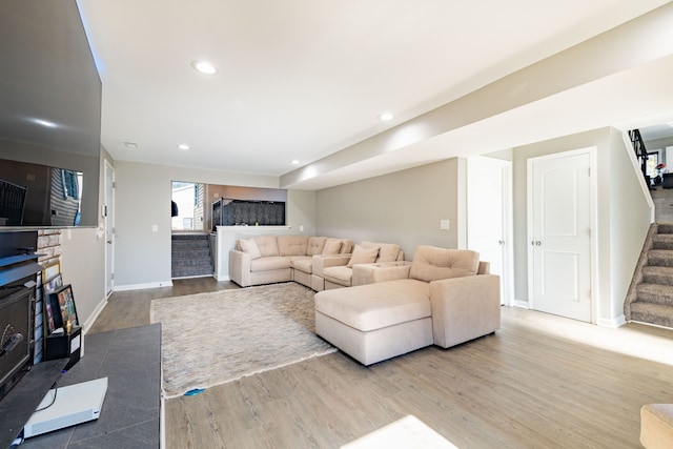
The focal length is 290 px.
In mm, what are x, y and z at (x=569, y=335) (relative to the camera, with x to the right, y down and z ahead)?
(2474, 1184, 3062)

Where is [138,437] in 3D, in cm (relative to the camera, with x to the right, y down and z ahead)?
(-68, 73, 98)

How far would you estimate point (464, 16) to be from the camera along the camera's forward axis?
161cm

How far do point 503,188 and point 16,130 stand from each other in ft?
15.8

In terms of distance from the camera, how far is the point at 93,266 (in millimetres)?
3580

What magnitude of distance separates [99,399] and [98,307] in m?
3.52

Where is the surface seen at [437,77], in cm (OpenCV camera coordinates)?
(79, -115, 225)

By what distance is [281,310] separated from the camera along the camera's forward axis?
154 inches

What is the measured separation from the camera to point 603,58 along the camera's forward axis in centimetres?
174

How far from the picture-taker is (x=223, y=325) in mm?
3357

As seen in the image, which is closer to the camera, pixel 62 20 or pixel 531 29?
pixel 62 20

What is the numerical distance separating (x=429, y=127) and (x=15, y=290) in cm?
307

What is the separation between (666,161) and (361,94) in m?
8.04

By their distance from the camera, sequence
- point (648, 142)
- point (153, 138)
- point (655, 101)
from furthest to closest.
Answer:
point (648, 142)
point (153, 138)
point (655, 101)

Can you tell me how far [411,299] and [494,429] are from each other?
3.87ft

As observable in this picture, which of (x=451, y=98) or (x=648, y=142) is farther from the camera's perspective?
(x=648, y=142)

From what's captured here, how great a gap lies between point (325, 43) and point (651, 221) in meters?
5.14

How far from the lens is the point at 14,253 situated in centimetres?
126

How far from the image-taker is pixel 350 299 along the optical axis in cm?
270

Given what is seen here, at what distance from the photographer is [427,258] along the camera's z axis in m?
3.61

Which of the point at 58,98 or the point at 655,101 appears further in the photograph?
the point at 655,101

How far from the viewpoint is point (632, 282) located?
3588 mm

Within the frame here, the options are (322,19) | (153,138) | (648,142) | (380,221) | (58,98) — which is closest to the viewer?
(58,98)
